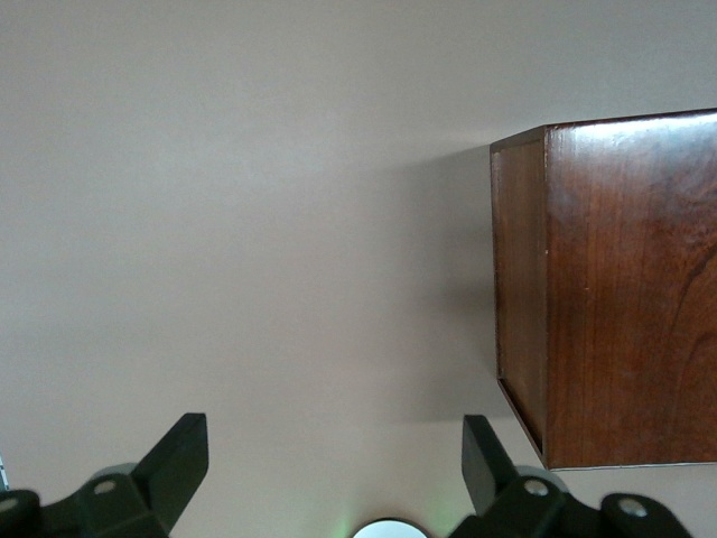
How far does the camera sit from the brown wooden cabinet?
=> It's 15.5 inches away.
